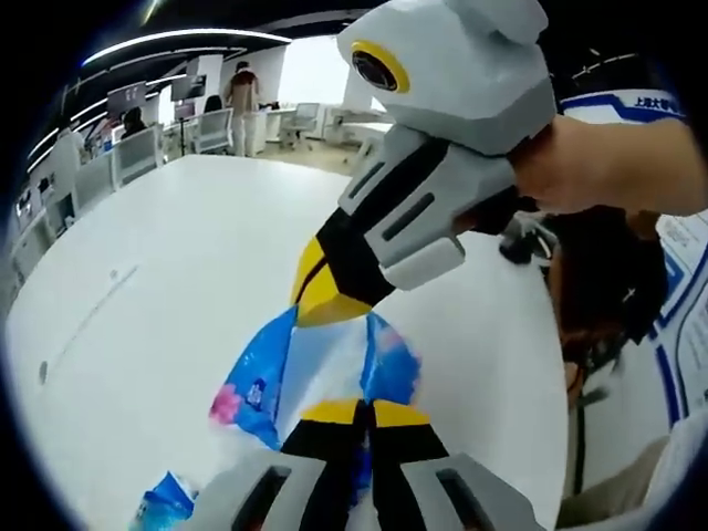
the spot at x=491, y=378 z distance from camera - 19.5 cm.
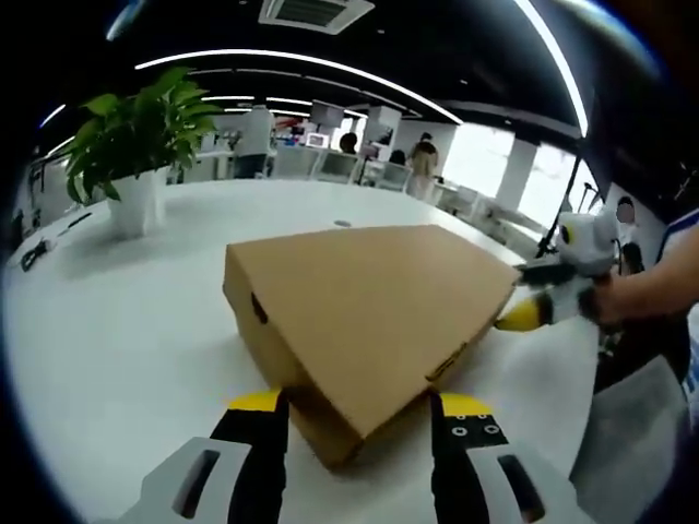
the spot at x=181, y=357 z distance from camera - 15.6 cm.
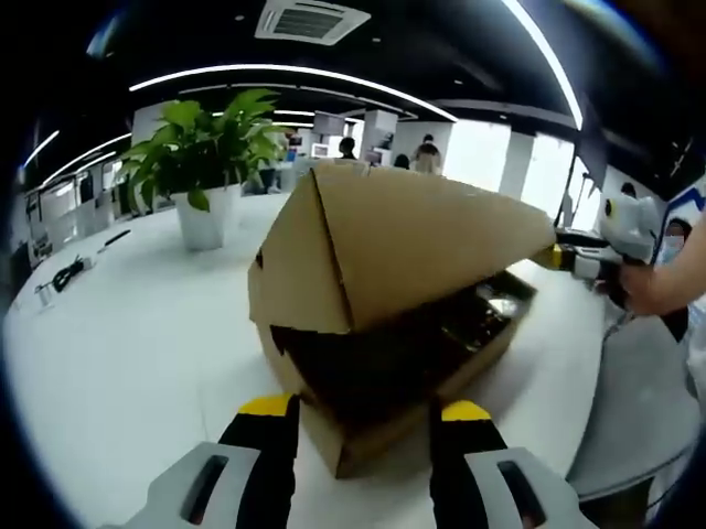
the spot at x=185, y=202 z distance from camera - 32.6 cm.
